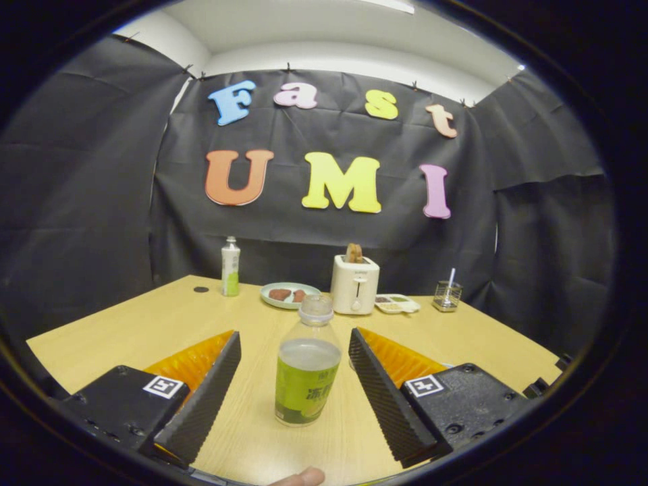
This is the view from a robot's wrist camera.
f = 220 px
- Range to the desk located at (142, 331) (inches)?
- It's roughly 11.3 inches from the lens.
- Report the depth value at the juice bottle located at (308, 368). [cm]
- 14.5 centimetres or so.
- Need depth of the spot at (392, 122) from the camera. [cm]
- Its depth is about 91.8 centimetres.
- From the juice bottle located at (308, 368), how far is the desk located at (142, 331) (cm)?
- That's roughly 39.0 centimetres.
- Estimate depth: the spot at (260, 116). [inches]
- I'd say 33.4 inches.
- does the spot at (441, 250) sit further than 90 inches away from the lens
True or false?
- False.
